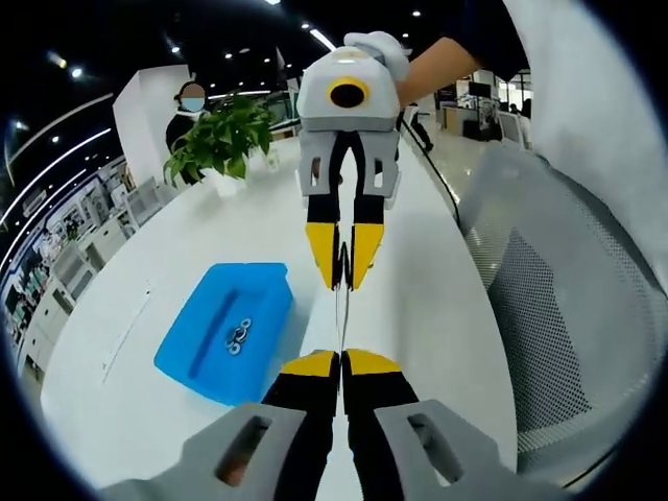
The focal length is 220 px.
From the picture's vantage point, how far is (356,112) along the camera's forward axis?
135mm

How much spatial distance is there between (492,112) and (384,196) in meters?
5.683

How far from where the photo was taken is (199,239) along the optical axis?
1.510 feet

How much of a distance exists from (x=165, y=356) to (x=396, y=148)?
1.017ft

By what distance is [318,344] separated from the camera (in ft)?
0.703

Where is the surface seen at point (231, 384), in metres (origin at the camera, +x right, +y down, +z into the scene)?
(-0.113, 0.141, 0.181)

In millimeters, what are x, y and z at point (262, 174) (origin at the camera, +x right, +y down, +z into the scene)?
(-297, -297, 789)

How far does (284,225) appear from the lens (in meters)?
0.428

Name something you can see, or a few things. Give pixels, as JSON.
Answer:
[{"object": "mesh chair", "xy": [542, 312]}]

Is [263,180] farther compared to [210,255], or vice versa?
[263,180]

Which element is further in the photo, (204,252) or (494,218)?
(204,252)

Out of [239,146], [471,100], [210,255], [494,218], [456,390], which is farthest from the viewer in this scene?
[471,100]

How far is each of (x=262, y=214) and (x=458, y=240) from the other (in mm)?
414

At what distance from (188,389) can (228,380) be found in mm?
63

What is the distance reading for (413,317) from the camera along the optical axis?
22.1cm

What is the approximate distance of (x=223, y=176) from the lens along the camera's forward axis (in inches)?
24.29

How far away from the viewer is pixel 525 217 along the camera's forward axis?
215mm

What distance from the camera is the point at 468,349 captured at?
176 mm
